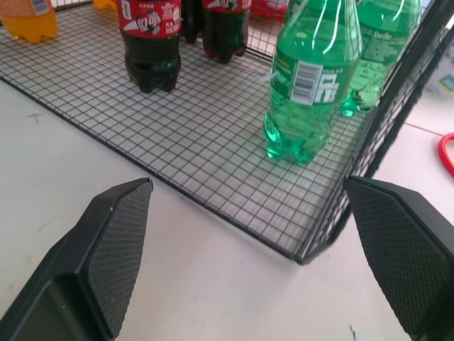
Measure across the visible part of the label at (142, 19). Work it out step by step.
Real size ≈ 5.7 cm
Opposite edges: (119, 19), (180, 19)
Size in pixels = 180 - 119 = 61 px
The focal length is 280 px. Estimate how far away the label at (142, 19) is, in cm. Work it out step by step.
Depth = focal length * real size / size in pixels = 280 * 5.7 / 61 = 26.2 cm
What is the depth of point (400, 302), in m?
0.07
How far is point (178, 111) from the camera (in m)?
0.31
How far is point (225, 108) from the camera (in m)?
0.32
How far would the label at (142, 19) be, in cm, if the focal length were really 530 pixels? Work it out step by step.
Depth = focal length * real size / size in pixels = 530 * 5.7 / 61 = 49.5 cm
